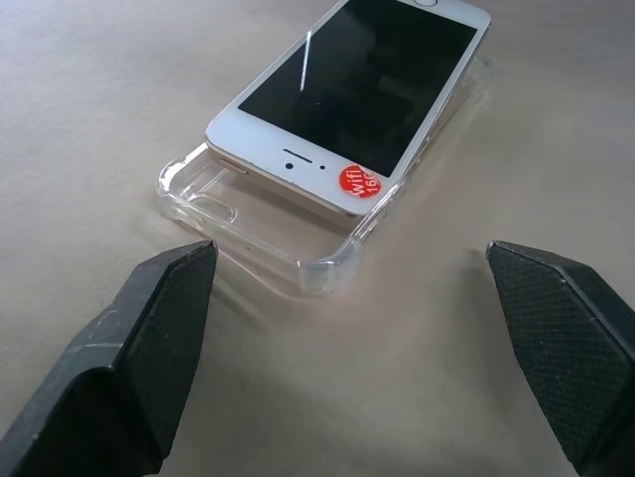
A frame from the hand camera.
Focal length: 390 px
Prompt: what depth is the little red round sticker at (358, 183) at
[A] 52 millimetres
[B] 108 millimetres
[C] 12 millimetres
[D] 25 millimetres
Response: [B]

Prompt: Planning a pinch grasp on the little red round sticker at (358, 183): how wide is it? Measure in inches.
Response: 0.5 inches

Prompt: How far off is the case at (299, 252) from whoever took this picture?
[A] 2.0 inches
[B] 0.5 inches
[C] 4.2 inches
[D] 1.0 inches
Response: [C]

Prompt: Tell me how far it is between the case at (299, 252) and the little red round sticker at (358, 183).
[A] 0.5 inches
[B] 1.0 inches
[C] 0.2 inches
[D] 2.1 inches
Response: [B]

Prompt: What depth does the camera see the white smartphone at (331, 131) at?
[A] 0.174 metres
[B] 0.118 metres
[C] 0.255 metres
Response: [B]

